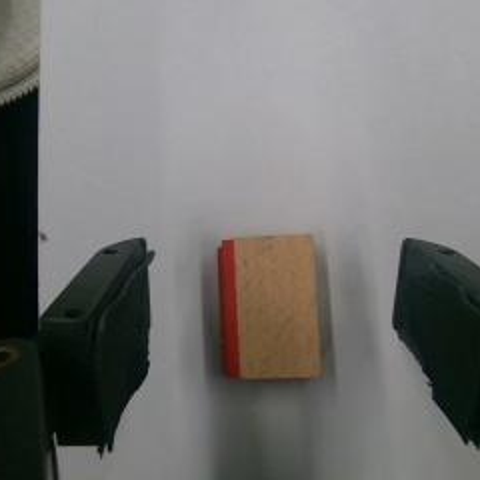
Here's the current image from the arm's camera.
what length is the small red-edged wooden block
I need it in centimeters. No need to be exact. Just the number.
3
Distance of the small red-edged wooden block from the lens, in centimeters? No need to be exact. Just the number.
11
